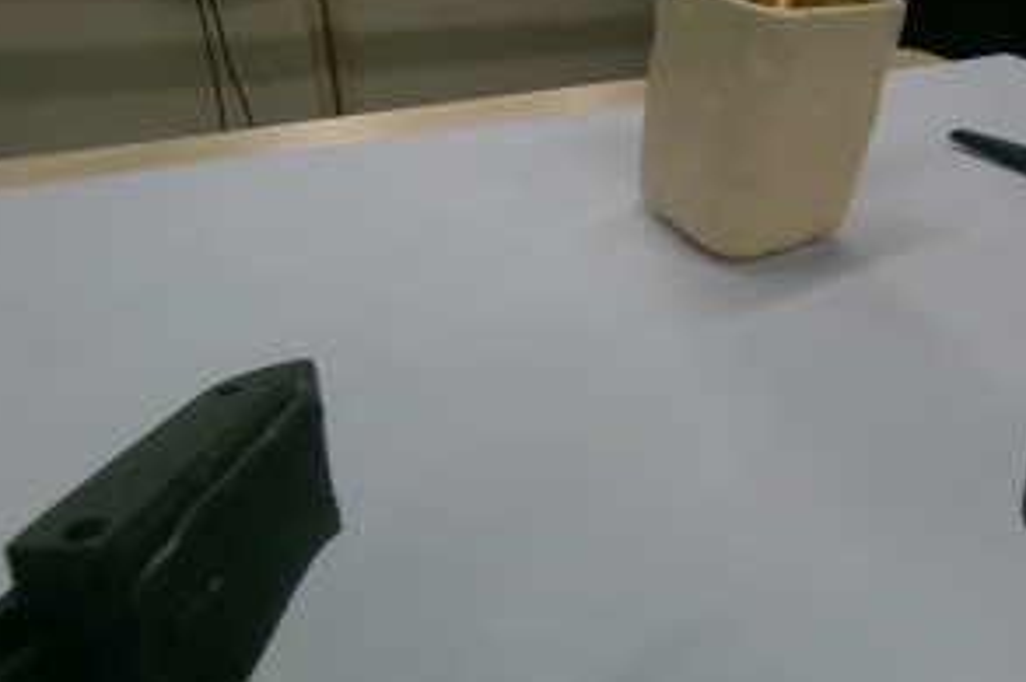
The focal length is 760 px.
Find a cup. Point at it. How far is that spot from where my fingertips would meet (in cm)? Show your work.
Where the fingertips would meet: pixel (668, 390), depth ≈ 11.4 cm
Cup: pixel (765, 71), depth ≈ 28.2 cm
Ahead = object depth - fingertip depth = 28.2 - 11.4 = 16.8 cm
Right of the fingertips ≈ 5.0 cm
Down from the fingertips ≈ -10.7 cm
Distance = √(ahead² + right² + down²) = √(16.8² + 5.0² + (-10.7)²) = 20.5 cm
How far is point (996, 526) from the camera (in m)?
0.225
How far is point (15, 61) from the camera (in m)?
1.129
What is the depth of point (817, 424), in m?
0.257
